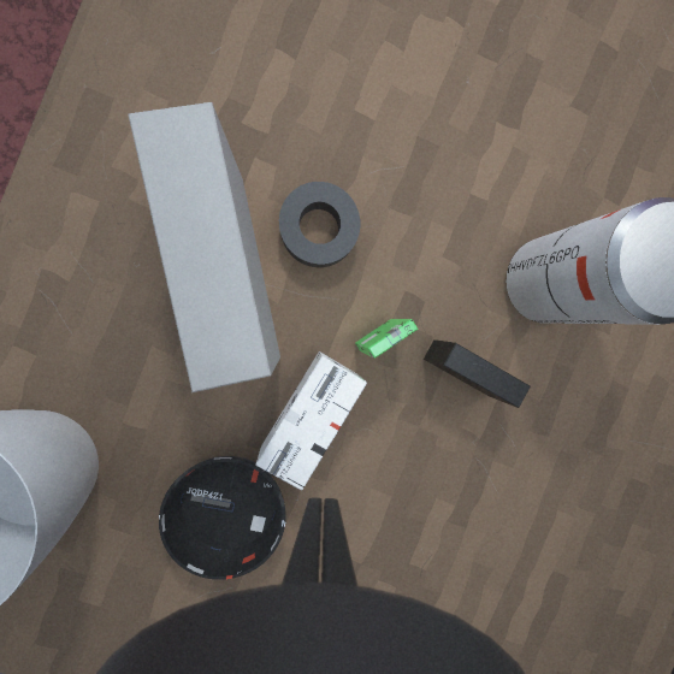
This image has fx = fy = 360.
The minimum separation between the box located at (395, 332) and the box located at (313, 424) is 0.7 in.
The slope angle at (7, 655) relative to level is 0°.
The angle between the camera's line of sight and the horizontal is 83°.
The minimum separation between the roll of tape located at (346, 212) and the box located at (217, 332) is 0.8 in.
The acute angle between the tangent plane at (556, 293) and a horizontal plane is 90°.
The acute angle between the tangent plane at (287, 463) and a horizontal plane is 0°.
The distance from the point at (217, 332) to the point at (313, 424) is 4.2 in.
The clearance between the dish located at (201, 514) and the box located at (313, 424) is 0.3 in.
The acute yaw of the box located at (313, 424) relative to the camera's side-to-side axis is 58°.
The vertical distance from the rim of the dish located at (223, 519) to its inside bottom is 0.9 in.
